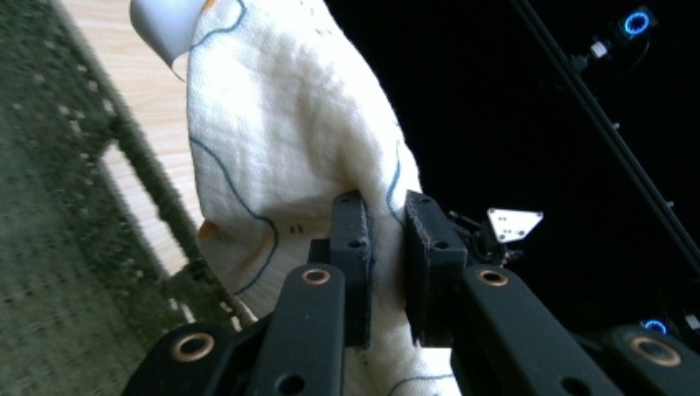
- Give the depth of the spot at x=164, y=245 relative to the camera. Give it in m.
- 0.287 m.
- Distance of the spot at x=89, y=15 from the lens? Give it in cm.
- Looks like 34.6 cm.
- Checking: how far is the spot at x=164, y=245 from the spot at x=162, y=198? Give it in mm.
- That's roughly 125 mm.
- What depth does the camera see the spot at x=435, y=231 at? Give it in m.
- About 0.081 m from the camera.
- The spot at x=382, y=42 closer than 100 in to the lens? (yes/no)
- Yes
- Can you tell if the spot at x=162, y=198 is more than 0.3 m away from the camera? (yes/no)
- No
